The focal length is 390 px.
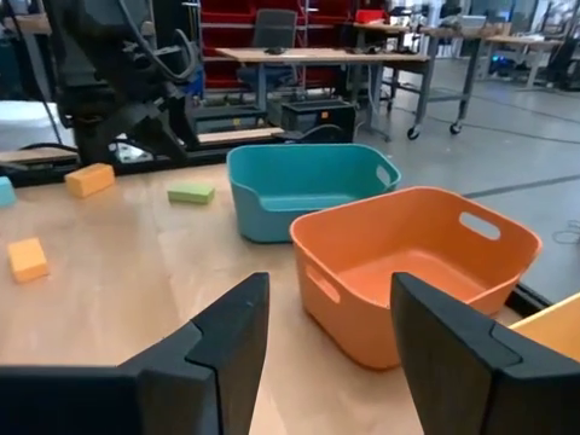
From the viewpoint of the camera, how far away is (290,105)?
104.17 inches

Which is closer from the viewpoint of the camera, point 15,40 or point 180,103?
point 180,103

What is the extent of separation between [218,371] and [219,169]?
639mm

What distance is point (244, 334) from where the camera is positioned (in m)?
0.08

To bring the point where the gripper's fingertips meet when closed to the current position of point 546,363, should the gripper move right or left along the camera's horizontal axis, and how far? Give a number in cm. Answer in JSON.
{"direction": "right", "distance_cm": 2.8}

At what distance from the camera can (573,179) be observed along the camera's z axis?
2973mm

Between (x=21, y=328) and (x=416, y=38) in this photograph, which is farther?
(x=416, y=38)

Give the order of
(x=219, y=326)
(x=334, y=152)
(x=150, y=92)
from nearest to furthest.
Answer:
(x=219, y=326)
(x=150, y=92)
(x=334, y=152)

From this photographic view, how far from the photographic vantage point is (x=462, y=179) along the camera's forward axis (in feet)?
9.53

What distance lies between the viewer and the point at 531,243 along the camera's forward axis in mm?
346

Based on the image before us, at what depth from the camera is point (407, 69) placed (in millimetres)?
3564

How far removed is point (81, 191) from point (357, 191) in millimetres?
399

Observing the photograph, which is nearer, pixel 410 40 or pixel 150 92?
pixel 150 92

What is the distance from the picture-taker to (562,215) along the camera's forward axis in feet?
7.98

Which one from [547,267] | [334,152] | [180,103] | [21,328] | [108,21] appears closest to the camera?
[21,328]

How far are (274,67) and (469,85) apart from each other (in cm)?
189.5

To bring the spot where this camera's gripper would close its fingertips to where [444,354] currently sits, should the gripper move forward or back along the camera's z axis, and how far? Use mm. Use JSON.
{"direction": "back", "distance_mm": 35}

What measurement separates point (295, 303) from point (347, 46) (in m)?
4.17

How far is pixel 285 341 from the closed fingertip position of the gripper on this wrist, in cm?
24.3

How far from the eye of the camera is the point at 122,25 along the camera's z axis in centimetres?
38.9

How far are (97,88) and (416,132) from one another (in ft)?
11.84

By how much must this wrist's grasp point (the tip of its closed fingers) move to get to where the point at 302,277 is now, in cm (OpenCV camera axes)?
(0.0, 3.3, 23.5)

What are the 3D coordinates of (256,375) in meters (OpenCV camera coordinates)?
(-0.008, 0.036, 0.090)

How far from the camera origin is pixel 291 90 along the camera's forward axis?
3663mm

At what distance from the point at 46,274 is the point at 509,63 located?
695.0cm

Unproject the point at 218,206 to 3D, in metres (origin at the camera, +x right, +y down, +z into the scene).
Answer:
(-0.102, -0.016, 0.558)

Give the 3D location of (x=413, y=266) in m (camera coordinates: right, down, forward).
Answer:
(0.137, 0.054, 0.433)
